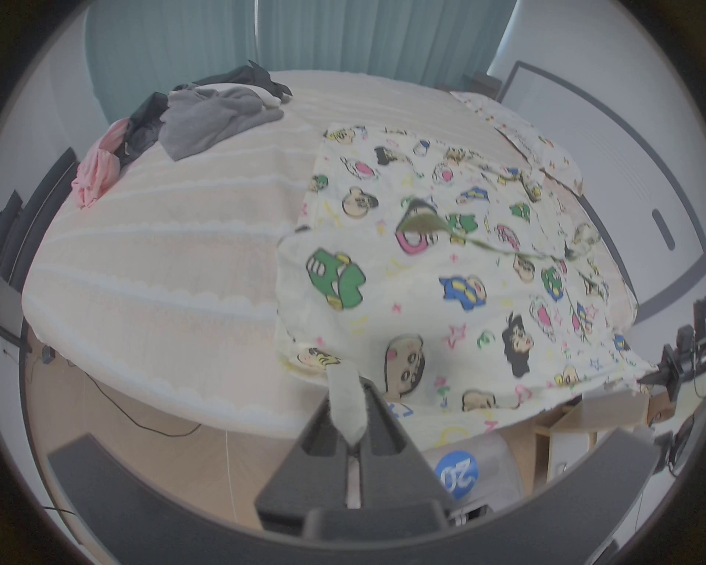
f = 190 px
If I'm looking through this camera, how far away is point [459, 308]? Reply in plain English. Point [459, 308] lies at roughly 15.2 cm from the camera.
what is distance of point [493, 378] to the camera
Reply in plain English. The estimated depth of point [493, 378] from the camera is 13.1 cm.
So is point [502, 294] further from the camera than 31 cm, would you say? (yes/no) No.
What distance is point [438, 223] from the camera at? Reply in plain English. In camera coordinates, point [438, 223] has a depth of 15.9 cm.
